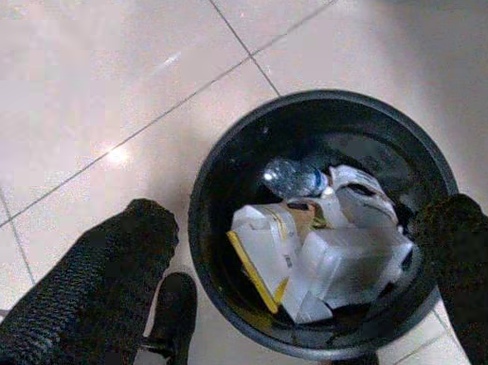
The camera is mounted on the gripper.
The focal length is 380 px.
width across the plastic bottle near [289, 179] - 1.8 inches.
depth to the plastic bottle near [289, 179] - 18.0 inches.
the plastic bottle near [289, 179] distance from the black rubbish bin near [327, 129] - 2.9 inches.
